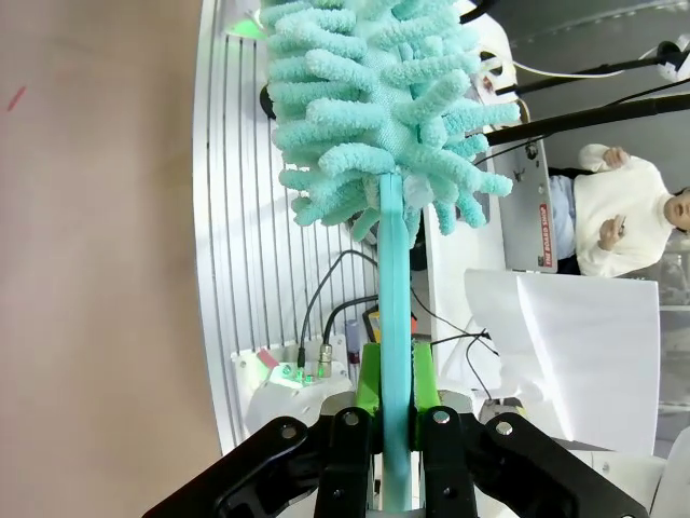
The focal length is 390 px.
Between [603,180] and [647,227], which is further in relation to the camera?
[603,180]

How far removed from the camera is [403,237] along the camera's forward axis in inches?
4.98

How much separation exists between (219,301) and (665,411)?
8.847 ft

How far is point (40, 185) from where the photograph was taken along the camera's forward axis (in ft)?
1.10

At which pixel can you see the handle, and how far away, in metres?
(396, 281), 0.126 metres

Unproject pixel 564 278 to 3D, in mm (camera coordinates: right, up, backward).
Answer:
(340, -22, -544)

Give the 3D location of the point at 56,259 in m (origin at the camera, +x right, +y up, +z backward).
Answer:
(-0.319, 0.006, -0.349)

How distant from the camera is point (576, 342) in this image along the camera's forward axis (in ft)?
1.99

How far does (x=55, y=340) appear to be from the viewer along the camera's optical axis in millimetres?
344

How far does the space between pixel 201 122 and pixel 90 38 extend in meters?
0.26

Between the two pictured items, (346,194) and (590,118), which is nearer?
(346,194)

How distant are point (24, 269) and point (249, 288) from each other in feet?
1.26

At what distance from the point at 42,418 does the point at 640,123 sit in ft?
8.97

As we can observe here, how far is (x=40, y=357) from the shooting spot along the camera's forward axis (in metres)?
0.33

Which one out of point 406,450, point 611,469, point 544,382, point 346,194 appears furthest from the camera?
point 544,382

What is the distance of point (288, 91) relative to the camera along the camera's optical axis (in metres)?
0.12

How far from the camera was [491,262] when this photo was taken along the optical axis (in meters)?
0.95

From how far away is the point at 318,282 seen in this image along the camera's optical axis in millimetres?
746
